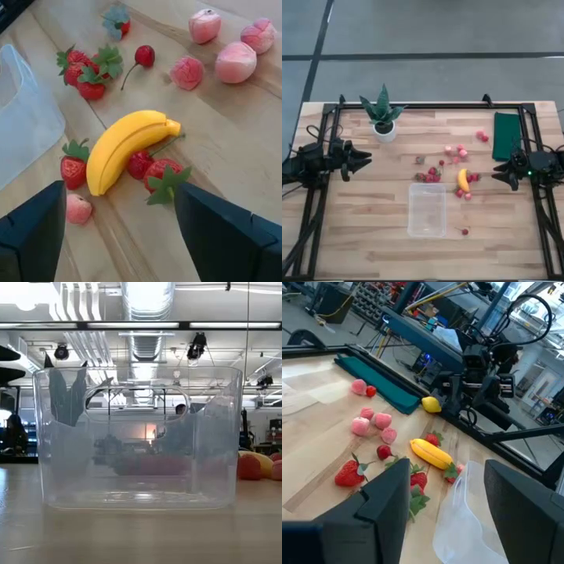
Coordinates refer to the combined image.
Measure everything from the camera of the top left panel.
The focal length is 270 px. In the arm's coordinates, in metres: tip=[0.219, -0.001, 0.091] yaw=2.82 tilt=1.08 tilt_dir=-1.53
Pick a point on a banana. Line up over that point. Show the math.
Banana: at (123, 151)
Spot straight below the gripper: (203, 248)
Error right in the picture: about -0.045 m
Error up in the picture: about 0.081 m
Picture right, in the arm's axes = (cos(yaw), sin(yaw)) = (cos(2.82), sin(2.82)) = (-0.949, 0.316)
Picture up, in the arm's axes = (-sin(yaw), cos(yaw)) = (-0.316, -0.949)
Move = error right * picture right + error up * picture up = -0.045 * (-0.949, 0.316) + 0.081 * (-0.316, -0.949) = (0.017, -0.091) m
Goal = tip + move = (0.219, -0.001) + (0.017, -0.091) = (0.236, -0.092) m
Distance to move = sqrt(0.017^2 + (-0.091)^2) = 0.093 m
Lined up already (within 0.02 m)? 0.093 >= 0.02, so no
